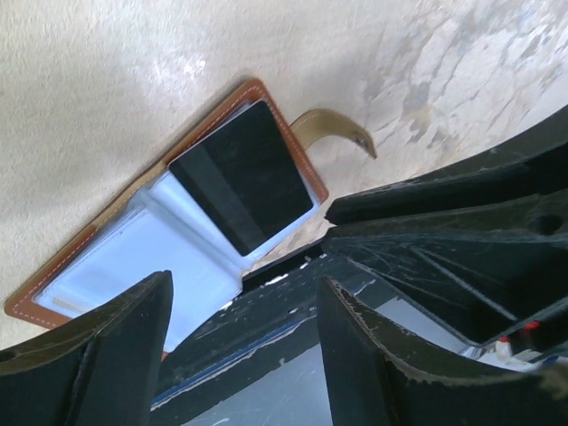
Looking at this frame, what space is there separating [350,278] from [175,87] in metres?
0.227

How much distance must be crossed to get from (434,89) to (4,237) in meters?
0.264

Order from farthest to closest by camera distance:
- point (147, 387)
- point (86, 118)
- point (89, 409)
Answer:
point (86, 118), point (147, 387), point (89, 409)

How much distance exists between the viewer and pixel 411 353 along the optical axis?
0.253ft

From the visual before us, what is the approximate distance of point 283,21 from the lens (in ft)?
0.579

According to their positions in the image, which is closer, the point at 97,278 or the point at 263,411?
the point at 97,278

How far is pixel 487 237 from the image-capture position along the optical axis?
0.141 m

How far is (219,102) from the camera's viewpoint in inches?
7.06

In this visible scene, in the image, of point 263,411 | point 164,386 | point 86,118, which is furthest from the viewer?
point 263,411

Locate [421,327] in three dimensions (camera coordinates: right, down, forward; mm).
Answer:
(172, 145, 496)

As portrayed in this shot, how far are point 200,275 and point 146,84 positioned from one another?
0.105 meters

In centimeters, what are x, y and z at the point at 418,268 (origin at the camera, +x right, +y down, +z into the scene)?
(5.7, 2.3, 16.7)

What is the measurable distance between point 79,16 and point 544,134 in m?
0.177

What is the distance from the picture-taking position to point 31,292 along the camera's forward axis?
0.558 feet

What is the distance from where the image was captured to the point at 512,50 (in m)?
0.299

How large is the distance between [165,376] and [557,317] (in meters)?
0.227

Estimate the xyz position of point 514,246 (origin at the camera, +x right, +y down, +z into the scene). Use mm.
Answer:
(86, 13, 149)

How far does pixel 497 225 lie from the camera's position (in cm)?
13.9

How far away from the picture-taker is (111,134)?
0.158 m

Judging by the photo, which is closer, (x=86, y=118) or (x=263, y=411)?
(x=86, y=118)

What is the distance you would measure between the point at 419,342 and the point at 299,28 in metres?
0.152

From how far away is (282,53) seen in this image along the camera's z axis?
0.608 feet

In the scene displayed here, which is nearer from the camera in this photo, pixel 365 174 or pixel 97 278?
pixel 97 278
